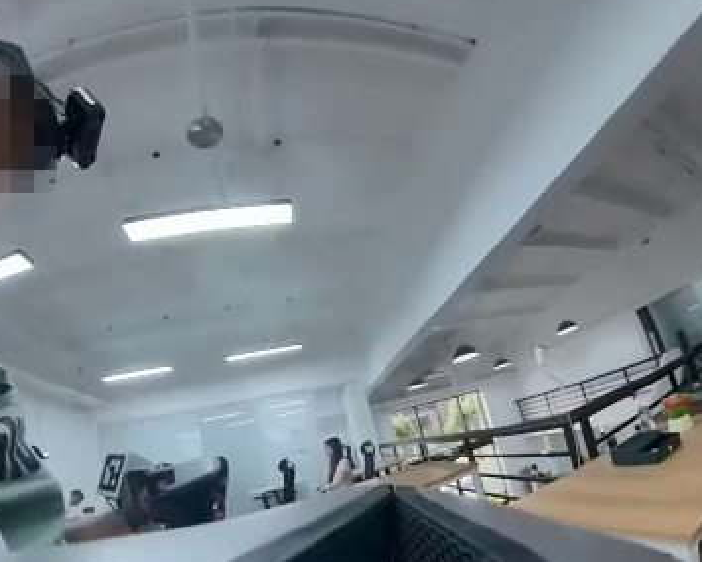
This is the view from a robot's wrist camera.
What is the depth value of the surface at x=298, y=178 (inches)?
Estimated at 120.2 inches.
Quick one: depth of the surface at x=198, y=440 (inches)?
Depth: 187.9 inches.
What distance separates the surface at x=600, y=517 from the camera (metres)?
Approximately 0.517 metres.
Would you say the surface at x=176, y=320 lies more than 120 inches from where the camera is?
Yep.
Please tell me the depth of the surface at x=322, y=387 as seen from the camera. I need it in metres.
The camera is 5.649 metres from the surface at x=322, y=387.
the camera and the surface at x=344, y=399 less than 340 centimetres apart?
Nope.
